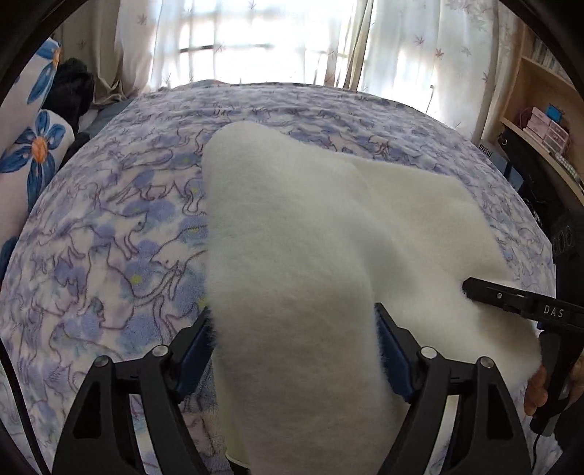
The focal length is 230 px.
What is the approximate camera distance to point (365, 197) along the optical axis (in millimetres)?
188

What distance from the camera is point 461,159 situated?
0.512 meters

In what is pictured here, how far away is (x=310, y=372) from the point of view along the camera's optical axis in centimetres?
7.7

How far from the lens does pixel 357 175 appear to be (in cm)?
21.4

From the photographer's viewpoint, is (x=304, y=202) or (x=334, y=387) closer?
(x=334, y=387)

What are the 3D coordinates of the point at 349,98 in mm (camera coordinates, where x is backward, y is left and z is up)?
(-681, -217, 553)

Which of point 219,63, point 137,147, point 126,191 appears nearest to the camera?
point 126,191

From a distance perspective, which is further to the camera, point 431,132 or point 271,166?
point 431,132

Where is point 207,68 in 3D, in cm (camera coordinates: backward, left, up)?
(-71.7, 37.0, 80.1)

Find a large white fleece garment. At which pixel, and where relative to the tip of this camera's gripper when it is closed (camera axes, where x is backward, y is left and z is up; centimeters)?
(292, 234), offset (3.2, -0.1, 4.1)

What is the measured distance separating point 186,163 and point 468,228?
0.396m

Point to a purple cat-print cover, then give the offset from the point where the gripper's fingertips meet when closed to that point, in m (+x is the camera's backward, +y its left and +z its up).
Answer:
(110, 238), offset (-0.090, 0.232, 0.048)

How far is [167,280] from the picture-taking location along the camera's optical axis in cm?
21.1

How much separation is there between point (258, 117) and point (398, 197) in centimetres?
40.9

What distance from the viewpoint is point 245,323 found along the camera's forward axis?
83 mm

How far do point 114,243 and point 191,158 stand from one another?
0.189m

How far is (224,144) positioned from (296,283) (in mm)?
133

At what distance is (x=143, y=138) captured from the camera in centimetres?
36.3

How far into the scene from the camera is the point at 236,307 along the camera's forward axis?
8.6cm
